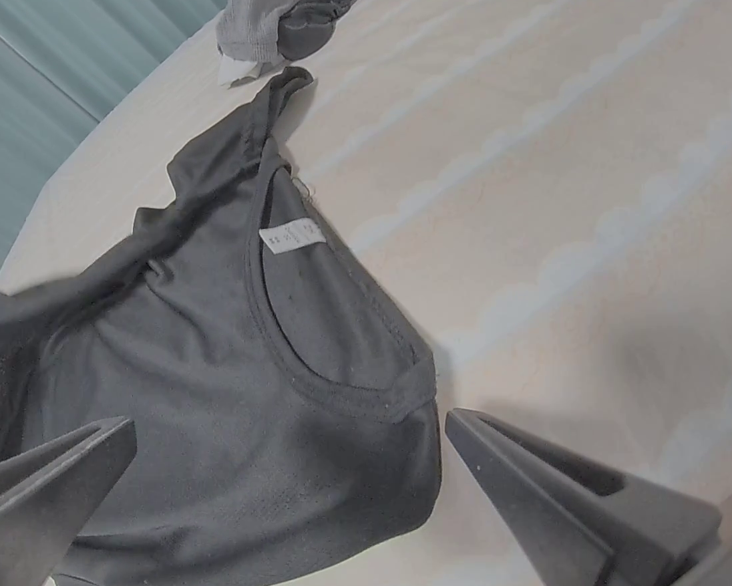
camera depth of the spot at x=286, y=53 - 0.321 m
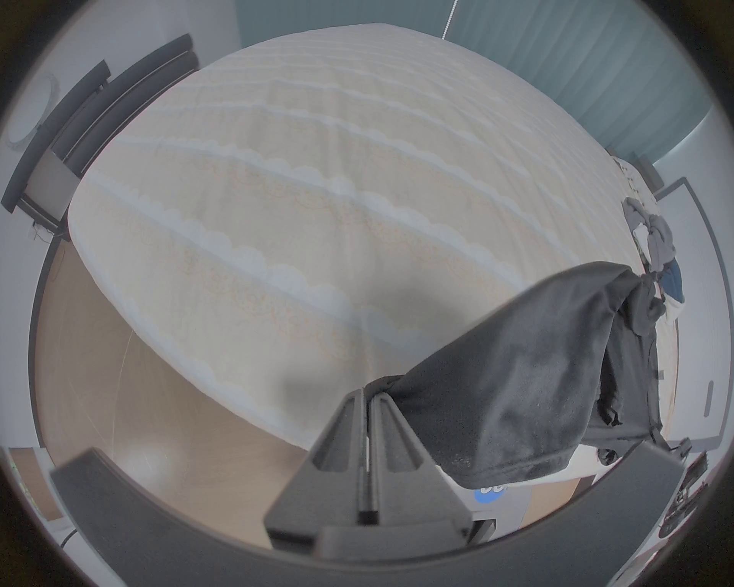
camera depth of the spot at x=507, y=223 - 0.143 m
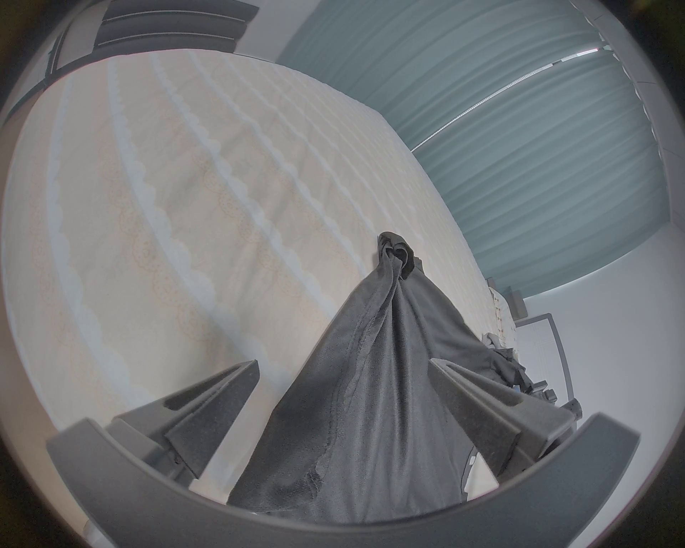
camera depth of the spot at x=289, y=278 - 0.155 m
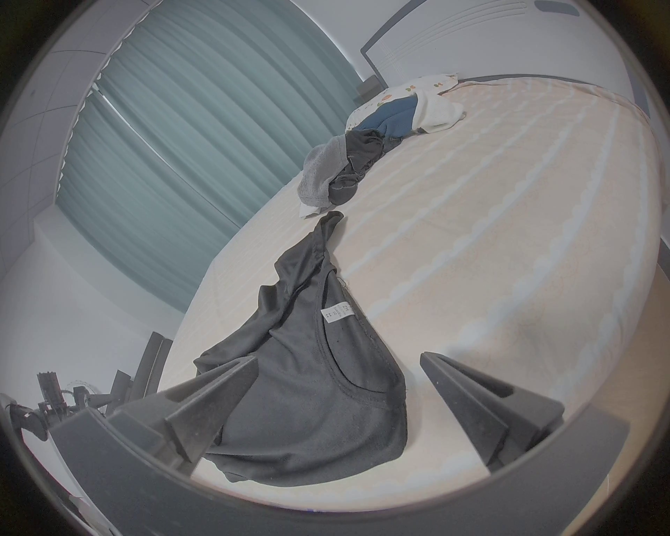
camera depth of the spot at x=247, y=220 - 1.562 m
